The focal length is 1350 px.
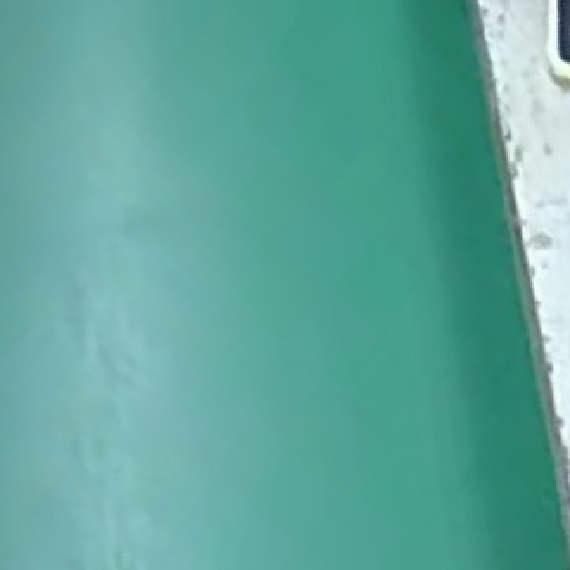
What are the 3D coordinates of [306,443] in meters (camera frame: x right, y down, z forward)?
(0.010, 0.074, 0.645)

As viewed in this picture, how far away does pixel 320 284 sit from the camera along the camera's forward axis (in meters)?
0.68

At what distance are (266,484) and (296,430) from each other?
0.03 m

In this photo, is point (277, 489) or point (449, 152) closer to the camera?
point (277, 489)

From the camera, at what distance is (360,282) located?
26.88 inches

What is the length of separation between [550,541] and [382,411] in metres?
0.09

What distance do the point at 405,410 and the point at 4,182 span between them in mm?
236

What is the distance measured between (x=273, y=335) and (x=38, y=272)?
0.12 metres

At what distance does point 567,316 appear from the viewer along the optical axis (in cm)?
68.1

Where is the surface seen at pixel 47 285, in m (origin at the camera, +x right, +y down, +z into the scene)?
(-0.120, 0.001, 0.677)

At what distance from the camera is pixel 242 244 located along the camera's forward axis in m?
0.70

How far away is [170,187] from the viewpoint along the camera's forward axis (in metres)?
0.71

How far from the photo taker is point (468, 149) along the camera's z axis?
71.8 cm

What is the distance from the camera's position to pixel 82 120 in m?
0.72

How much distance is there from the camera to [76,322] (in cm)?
67.0

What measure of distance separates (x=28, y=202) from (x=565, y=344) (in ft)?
0.92

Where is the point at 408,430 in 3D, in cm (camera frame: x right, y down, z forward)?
(5.7, 6.8, 64.3)

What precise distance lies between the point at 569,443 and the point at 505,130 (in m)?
0.17

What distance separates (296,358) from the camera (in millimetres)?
667
